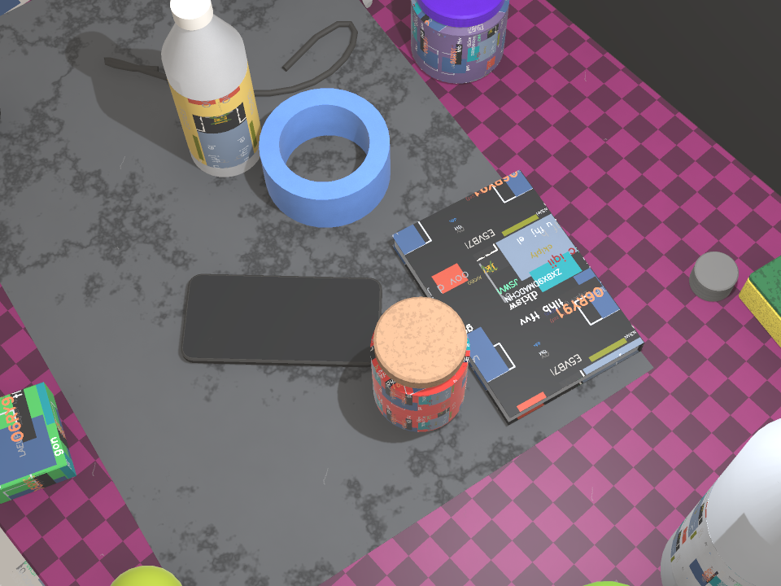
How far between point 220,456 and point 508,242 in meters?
0.292

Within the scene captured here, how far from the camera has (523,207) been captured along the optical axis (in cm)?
101.5

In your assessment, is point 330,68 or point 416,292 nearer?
point 416,292

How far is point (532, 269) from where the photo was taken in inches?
38.99

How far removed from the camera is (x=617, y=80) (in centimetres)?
109.1

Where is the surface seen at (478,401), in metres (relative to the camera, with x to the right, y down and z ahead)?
(0.070, 0.086, 0.962)

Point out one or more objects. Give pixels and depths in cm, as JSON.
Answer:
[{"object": "book", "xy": [518, 295], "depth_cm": 98.1}, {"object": "bottle", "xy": [211, 89], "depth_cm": 93.6}]

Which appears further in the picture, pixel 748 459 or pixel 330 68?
pixel 330 68

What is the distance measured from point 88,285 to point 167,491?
0.638 feet

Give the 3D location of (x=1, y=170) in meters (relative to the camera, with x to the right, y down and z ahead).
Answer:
(-0.341, -0.107, 1.060)

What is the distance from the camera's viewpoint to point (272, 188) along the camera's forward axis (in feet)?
3.335

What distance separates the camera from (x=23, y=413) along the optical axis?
0.932 m

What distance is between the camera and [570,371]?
3.123 feet

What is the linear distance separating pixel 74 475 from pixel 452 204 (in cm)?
37.6

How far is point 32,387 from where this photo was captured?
0.941 metres

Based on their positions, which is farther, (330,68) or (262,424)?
(330,68)

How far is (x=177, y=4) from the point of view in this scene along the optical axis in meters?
0.889

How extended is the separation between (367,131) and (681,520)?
1.325ft
